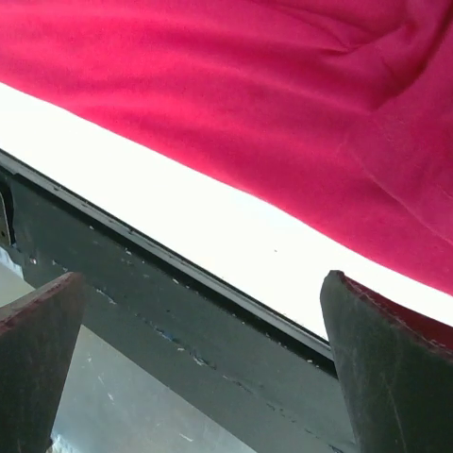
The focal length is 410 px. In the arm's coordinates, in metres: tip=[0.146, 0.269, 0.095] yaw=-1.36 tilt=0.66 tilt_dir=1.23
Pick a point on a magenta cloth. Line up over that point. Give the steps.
Magenta cloth: at (398, 115)
Where the gripper would land: (283, 198)
Error right in the image ≈ 0.043 m
Error up in the image ≈ 0.048 m
Image right, in the arm's axes = (cos(yaw), sin(yaw)) = (cos(-1.36), sin(-1.36)) = (0.209, -0.978)
Image up, in the arm's axes = (-sin(yaw), cos(yaw)) = (0.978, 0.209)
Move = error right × image right + error up × image up = 0.043 × (0.209, -0.978) + 0.048 × (0.978, 0.209) = (0.056, -0.032) m
New position = tip + move = (0.146, 0.269) + (0.056, -0.032) = (0.202, 0.237) m
Length of the move = √(0.056² + (-0.032)²) = 0.064 m
Lined up before moving (within 0.02 m)? 0.064 ≥ 0.02, so no
